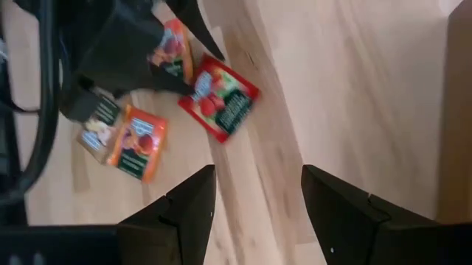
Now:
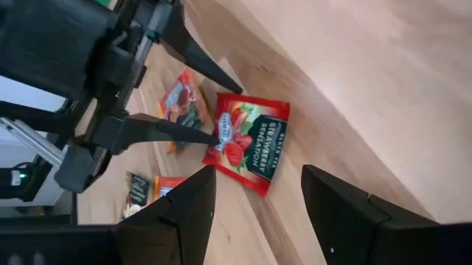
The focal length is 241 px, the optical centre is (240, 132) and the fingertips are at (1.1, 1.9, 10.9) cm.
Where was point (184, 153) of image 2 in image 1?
[160, 91]
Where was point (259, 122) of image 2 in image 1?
[233, 93]
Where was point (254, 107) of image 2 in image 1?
[232, 80]
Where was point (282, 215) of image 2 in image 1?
[231, 159]
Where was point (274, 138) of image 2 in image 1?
[240, 108]
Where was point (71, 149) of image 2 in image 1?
[73, 86]
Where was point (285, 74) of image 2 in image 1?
[265, 73]
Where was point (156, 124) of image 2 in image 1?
[153, 71]
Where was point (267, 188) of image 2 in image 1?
[225, 138]
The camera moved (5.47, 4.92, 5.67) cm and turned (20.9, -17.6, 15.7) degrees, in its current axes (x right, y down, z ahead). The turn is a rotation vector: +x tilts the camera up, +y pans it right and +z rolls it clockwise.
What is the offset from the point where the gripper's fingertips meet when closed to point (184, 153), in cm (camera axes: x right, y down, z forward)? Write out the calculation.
In image 1: (160, 91)
Lens distortion: small
With the camera's turn undone = (160, 91) rotated by (-20.9, 17.6, -15.7) degrees = (240, 192)
Disparity in x = 240 - 184 = 56 px
Pixels from centre = 240 - 240 = 0 px
Depth = (focal length * move right - pixels from centre * move ahead) / disparity = (241 * 5.47 - 0 * 5.67) / 56 = (1318.27 - 0) / 56 = 1318.27 / 56 = 23.5 cm
Right of the camera = (x - centre x) * depth / focal length = (184 - 240) * 23.5 / 241 = -5.5 cm
Down from the camera = (y - centre y) * depth / focal length = (153 - 132) * 23.5 / 241 = 2.0 cm
From the fingertips = (right, down, depth) - fingertips = (-5.5, 2.0, 23.5) - (1.1, 1.9, 10.9) = (-6.6, 0.1, 12.6) cm
Between the fingers? no
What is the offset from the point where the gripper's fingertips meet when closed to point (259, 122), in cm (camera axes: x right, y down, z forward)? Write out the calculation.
In image 1: (233, 93)
Lens distortion: small
With the camera's turn undone = (233, 93) rotated by (-20.9, 17.6, -15.7) degrees = (311, 175)
Disparity in y = 175 - 122 = 53 px
Pixels from centre = 175 - 132 = 43 px
Depth = (focal length * move down - pixels from centre * move ahead) / disparity = (241 * 4.92 - 43 * 5.67) / 53 = (1185.72 - 243.81) / 53 = 941.91 / 53 = 17.8 cm
Right of the camera = (x - centre x) * depth / focal length = (259 - 240) * 17.8 / 241 = 1.4 cm
Down from the camera = (y - centre y) * depth / focal length = (122 - 132) * 17.8 / 241 = -0.7 cm
From the fingertips = (right, down, depth) - fingertips = (1.4, -0.7, 17.8) - (1.1, 1.9, 10.9) = (0.3, -2.6, 6.9) cm
Between the fingers? no
